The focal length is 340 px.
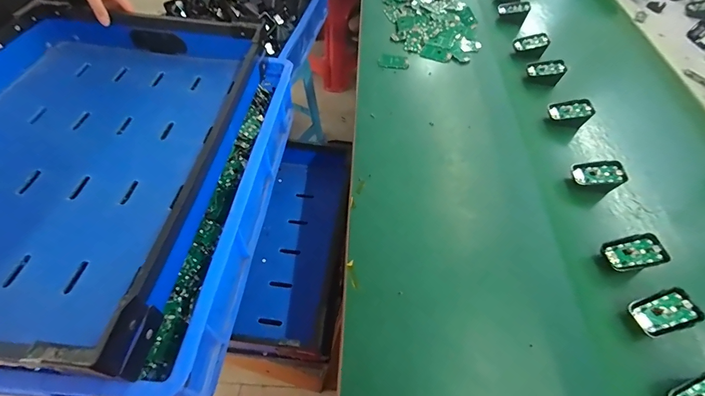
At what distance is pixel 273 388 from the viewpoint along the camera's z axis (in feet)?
3.193

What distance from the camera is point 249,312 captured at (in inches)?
25.19

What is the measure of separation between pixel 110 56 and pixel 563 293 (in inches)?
36.60

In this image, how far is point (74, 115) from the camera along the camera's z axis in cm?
58.9

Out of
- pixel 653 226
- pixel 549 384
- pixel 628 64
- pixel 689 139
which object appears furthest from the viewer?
pixel 628 64

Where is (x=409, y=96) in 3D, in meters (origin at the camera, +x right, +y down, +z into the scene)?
(0.112, -0.197, 0.658)

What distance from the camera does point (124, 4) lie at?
69.1 cm

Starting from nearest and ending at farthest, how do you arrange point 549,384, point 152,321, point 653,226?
point 152,321 → point 549,384 → point 653,226

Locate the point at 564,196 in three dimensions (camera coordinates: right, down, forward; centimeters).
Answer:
(35.0, -0.2, 55.8)

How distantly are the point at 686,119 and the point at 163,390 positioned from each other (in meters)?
1.571

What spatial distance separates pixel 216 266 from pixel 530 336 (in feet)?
1.487

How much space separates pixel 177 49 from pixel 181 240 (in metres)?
0.491

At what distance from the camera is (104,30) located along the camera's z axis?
2.200ft

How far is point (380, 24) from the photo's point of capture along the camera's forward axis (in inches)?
31.60

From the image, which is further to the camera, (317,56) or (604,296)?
(317,56)

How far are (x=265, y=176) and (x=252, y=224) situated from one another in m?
0.110

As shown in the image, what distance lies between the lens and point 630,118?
132.0cm

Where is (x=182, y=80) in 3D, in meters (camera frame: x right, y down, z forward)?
(-0.336, -0.232, 0.670)

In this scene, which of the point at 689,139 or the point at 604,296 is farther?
the point at 689,139

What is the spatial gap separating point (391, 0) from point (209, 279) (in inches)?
31.63

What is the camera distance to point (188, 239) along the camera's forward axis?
1.462 ft

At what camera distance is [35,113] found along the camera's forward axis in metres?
0.589

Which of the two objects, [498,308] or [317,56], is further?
[317,56]
